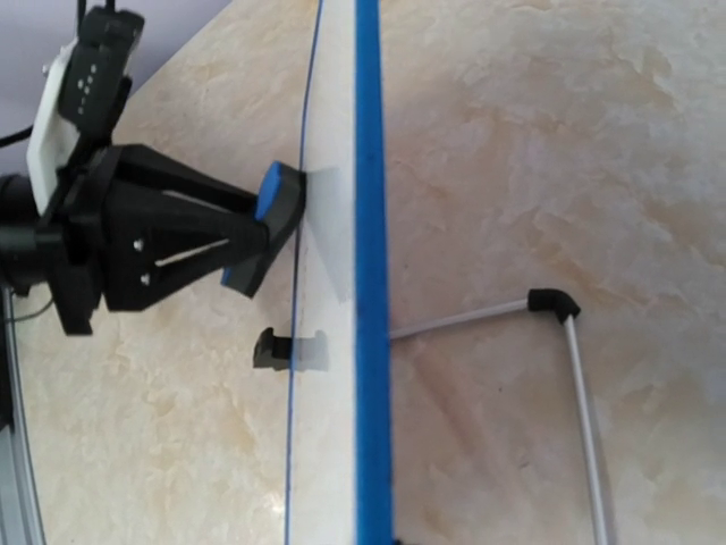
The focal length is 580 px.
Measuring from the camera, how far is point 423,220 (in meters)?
0.33

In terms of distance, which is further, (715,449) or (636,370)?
(636,370)

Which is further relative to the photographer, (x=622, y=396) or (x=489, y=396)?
(x=489, y=396)

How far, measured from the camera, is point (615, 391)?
0.23 meters

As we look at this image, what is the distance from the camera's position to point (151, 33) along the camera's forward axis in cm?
61.4

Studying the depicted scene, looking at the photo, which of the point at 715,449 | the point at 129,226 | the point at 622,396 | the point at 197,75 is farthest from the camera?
the point at 197,75

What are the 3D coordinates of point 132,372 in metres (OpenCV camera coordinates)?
(-0.160, 0.071, 0.392)

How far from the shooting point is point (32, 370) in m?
0.46

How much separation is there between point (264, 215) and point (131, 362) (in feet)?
0.62

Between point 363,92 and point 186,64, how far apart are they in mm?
530

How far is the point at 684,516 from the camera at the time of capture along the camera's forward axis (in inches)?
7.78

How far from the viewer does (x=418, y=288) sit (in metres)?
0.31

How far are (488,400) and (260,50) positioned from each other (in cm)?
39.1

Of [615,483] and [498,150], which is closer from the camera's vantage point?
[615,483]

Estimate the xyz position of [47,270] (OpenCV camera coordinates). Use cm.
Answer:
(-14.0, -0.1, 24.3)

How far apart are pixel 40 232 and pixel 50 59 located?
45.3 cm

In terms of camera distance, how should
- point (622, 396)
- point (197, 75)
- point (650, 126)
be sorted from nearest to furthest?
1. point (622, 396)
2. point (650, 126)
3. point (197, 75)

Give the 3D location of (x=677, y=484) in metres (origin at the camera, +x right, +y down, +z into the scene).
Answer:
(0.127, 0.084, 0.204)

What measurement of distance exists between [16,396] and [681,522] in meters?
0.50

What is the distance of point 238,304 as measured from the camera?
1.210ft

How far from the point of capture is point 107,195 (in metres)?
0.25

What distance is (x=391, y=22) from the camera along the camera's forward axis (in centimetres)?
43.1

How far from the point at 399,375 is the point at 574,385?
8.7 centimetres
